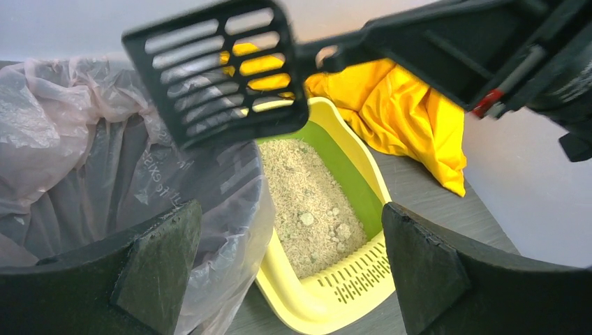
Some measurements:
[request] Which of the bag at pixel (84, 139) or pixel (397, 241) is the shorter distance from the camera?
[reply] pixel (397, 241)
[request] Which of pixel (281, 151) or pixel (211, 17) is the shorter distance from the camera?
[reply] pixel (211, 17)
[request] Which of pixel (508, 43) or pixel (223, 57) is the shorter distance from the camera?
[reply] pixel (508, 43)
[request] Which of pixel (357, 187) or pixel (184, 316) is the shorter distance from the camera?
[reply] pixel (184, 316)
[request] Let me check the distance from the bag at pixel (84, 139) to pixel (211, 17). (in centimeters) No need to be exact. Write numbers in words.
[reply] fifteen centimetres
